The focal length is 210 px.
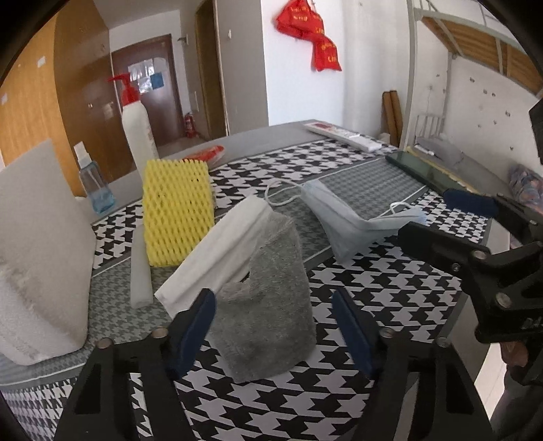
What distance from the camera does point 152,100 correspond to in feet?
8.137

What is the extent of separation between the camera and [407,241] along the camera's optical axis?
9.5 cm

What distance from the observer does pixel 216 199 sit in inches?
10.12

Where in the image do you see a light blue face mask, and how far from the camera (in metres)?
(342, 220), 0.156 metres

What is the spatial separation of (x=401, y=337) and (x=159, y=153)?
3.529 meters

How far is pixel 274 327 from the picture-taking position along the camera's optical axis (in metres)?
0.108

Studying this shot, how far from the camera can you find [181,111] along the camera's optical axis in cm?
287.6

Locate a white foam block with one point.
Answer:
(37, 251)

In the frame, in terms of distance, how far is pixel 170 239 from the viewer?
16.4 cm

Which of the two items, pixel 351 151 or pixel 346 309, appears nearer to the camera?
pixel 346 309

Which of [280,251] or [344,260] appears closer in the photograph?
[280,251]

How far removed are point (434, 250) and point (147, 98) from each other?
388.7cm

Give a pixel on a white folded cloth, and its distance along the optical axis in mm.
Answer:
(220, 257), 153 mm

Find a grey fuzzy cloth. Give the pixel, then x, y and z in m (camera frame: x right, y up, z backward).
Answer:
[271,305], at (-0.001, -0.038, -0.110)

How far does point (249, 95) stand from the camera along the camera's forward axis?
127.6cm

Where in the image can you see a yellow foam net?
(176, 210)

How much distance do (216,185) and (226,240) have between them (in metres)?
0.155

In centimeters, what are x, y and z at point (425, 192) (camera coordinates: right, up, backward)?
(23.4, 6.7, -25.4)

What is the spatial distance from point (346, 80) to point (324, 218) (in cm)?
177.0

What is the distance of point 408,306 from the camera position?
13.6cm

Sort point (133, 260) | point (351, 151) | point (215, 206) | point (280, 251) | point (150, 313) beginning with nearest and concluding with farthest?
point (280, 251), point (150, 313), point (133, 260), point (215, 206), point (351, 151)

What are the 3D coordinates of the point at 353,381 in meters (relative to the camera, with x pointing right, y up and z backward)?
(0.052, -0.093, -0.103)

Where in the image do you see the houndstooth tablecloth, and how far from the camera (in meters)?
(390, 288), 0.151 meters
